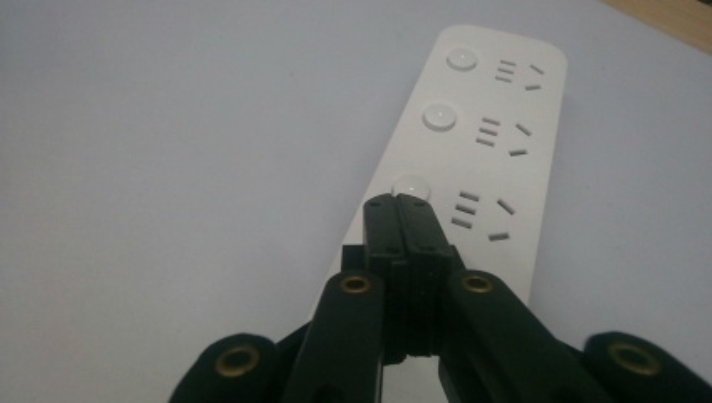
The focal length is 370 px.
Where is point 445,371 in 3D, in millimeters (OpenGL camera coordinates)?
(18, -33, -71)

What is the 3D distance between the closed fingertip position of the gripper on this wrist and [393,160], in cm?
4.8

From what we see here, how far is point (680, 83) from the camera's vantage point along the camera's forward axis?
22.2 cm

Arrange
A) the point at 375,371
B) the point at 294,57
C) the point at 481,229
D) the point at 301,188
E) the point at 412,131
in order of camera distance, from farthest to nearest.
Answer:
the point at 294,57 → the point at 301,188 → the point at 412,131 → the point at 481,229 → the point at 375,371

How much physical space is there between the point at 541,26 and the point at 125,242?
289 mm

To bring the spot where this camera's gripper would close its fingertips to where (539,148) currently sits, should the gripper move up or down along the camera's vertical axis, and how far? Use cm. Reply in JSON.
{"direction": "up", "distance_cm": 2.9}

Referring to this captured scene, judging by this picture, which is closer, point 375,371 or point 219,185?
point 375,371

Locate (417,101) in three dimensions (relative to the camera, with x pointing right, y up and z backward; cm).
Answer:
(2.9, 4.7, -17.1)

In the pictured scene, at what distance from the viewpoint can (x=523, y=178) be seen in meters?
0.147

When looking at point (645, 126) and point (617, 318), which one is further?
point (645, 126)

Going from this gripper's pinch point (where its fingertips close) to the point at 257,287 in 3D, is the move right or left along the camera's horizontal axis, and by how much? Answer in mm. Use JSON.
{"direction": "left", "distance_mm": 51}

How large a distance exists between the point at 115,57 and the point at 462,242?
249 millimetres

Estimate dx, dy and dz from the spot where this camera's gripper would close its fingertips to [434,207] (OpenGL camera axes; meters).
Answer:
(0.021, 0.004, -0.029)

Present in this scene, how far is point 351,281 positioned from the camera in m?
0.072

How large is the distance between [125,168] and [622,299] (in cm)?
24.5

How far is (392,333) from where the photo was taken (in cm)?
7.6

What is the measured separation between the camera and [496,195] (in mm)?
143

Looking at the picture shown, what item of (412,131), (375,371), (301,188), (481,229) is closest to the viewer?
(375,371)

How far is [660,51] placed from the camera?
23.7 centimetres

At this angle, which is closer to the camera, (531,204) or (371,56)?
(531,204)

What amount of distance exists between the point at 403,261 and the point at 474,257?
64 millimetres

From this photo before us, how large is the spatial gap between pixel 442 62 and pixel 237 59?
133mm

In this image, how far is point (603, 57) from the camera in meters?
0.235

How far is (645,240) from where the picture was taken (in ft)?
0.549

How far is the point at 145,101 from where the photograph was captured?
0.712 feet

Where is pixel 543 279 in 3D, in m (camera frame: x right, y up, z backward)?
(0.082, -0.034, -0.159)

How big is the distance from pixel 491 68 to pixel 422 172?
0.075 meters
